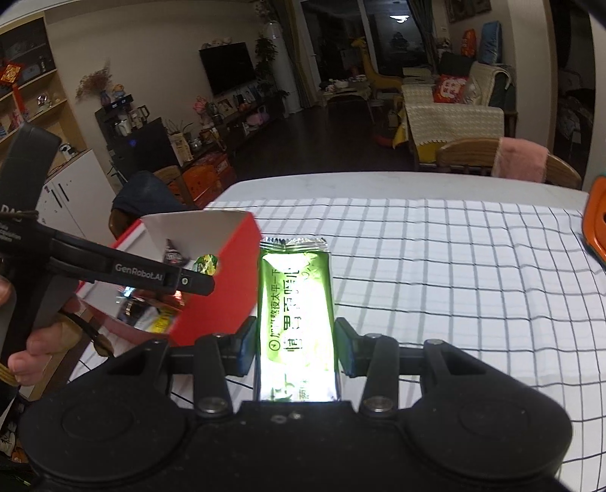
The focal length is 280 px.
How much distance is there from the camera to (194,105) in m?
2.794

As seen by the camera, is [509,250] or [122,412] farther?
[509,250]

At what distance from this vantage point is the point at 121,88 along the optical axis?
1811 mm

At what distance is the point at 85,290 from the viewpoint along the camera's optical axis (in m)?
0.383

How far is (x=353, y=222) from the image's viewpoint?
492 mm

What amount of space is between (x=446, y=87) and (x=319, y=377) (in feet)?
8.531

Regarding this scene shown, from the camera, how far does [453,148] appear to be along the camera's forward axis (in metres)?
0.622

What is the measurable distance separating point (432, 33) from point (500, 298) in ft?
15.507

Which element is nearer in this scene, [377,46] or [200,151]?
[200,151]

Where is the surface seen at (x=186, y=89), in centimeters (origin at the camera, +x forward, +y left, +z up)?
(262.6, 125.3, 192.7)

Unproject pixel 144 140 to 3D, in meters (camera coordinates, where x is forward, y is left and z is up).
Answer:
(1.925, 1.239, 0.967)

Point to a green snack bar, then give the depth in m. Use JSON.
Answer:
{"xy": [295, 303], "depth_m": 0.139}

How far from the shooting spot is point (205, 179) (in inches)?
85.07

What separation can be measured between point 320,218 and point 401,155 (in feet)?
6.809

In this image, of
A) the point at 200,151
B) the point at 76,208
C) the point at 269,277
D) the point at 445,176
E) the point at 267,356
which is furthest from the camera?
the point at 200,151

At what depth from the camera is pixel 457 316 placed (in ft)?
0.992

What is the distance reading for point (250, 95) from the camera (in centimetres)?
370.2

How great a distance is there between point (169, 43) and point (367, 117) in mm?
2618
